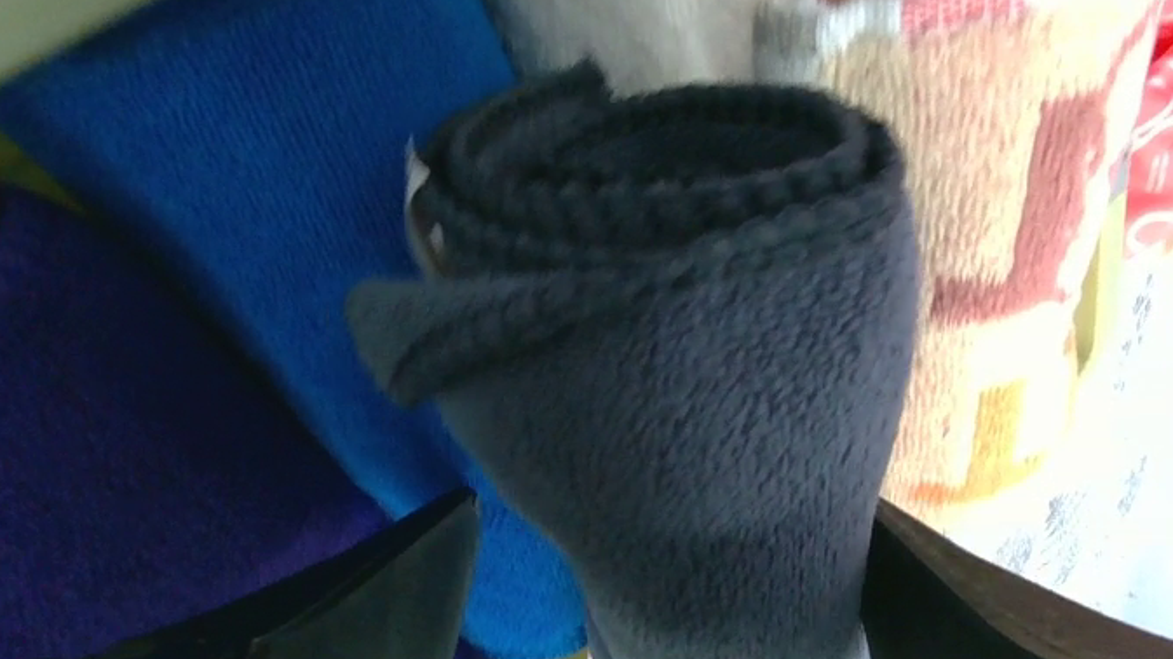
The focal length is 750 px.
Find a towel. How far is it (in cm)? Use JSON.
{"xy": [218, 122], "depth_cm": 11.2}
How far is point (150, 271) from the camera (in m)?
0.123
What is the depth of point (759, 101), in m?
0.097
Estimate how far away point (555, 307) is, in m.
0.078
